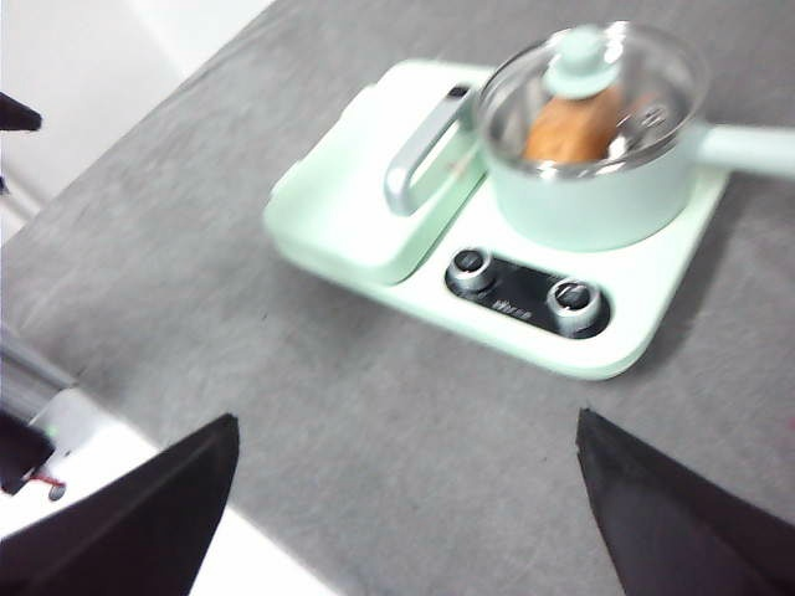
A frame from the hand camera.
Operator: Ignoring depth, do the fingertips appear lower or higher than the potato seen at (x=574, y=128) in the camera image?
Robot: lower
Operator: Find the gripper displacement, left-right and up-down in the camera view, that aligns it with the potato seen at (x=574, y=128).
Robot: 117 mm right and 39 mm up
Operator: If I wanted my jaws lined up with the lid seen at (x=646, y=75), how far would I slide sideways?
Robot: 174 mm right
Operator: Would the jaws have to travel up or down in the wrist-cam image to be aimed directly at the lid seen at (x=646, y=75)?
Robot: up
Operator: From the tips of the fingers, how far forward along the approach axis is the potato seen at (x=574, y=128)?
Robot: 307 mm
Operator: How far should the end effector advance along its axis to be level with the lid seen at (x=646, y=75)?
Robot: 337 mm
